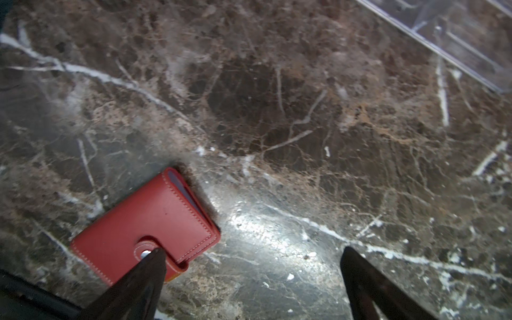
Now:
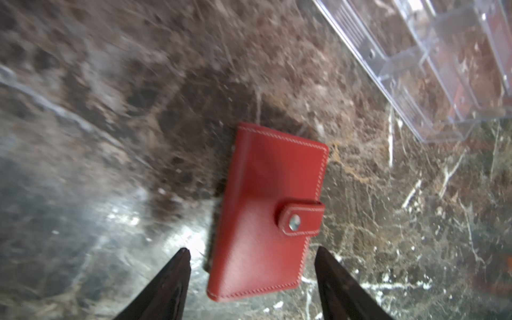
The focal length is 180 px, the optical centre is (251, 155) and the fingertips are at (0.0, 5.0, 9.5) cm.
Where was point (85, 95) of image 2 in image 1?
[168, 90]
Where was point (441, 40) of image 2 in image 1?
out of view
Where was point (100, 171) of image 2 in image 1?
[177, 136]
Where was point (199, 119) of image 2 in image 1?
[233, 96]
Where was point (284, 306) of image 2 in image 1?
[319, 258]
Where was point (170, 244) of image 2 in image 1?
[220, 187]
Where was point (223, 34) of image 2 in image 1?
[246, 30]
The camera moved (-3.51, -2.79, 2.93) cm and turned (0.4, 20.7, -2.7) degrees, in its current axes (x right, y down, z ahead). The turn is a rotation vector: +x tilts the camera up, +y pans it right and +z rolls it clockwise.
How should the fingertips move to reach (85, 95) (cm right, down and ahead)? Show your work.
Match in image 1: (168, 90)
Lens distortion: small, but non-square pixels can throw off triangulation
Depth by eye ≈ 9.2 cm
Right of the camera ≈ -8.5 cm
Down from the camera ≈ -2.9 cm
From the fingertips = (right, down, depth) - fingertips = (-8.5, -2.9, 9.2) - (0.0, 5.0, 9.5) = (-8.5, -7.9, -0.3) cm
If I closed now, would that point be between the fingertips? no
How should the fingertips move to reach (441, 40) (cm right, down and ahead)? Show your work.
Match in image 1: out of view, so can't triangulate
Depth by eye ≈ 13.7 cm
Right of the camera ≈ 14.6 cm
Down from the camera ≈ -8.2 cm
From the fingertips = (right, down, depth) - fingertips = (14.6, -8.2, 13.7) - (0.0, 5.0, 9.5) = (14.6, -13.2, 4.2) cm
If I closed now, would that point be between the fingertips? no
